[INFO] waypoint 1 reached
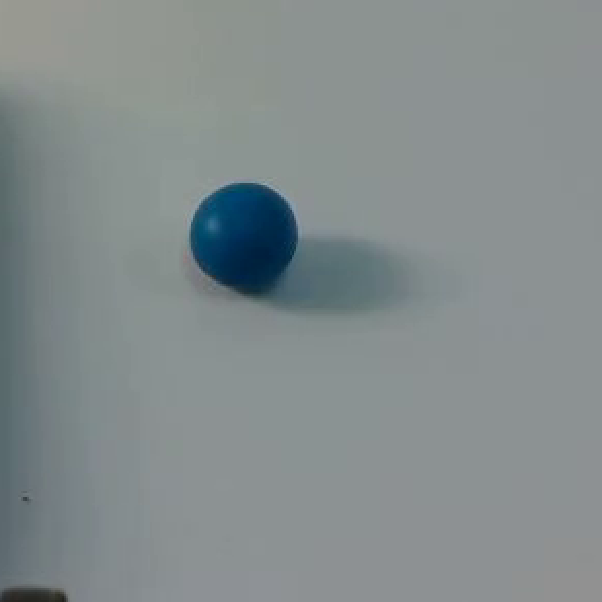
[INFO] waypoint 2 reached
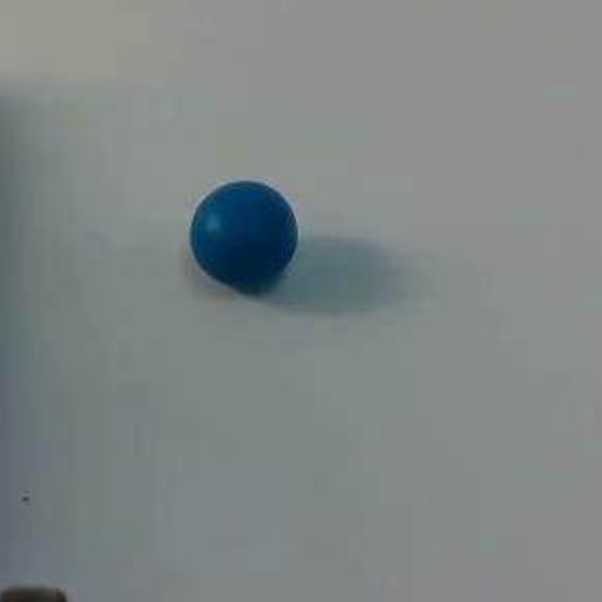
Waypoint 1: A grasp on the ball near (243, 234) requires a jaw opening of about 1.8 in.
